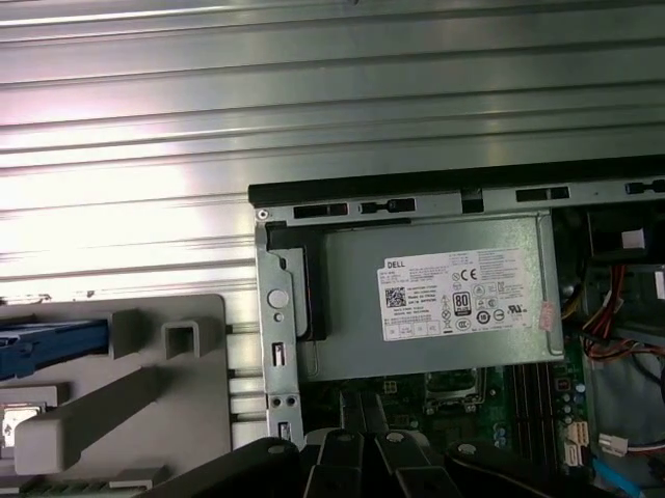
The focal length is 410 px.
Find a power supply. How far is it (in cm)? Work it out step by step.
Location: (436, 301)
Opposite edges: (325, 304), (554, 284)
Apparent size = √((554 - 325)² + (304 - 284)²) = 230 px
True size ≈ 12.0 cm
Distance = focal length × true size / apparent size = 410 × 12.0 / 230 = 21.4 cm
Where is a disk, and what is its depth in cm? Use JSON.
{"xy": [52, 346], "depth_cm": 26.4}
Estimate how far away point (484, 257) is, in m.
0.21
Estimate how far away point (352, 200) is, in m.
0.20
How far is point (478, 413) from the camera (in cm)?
34.7
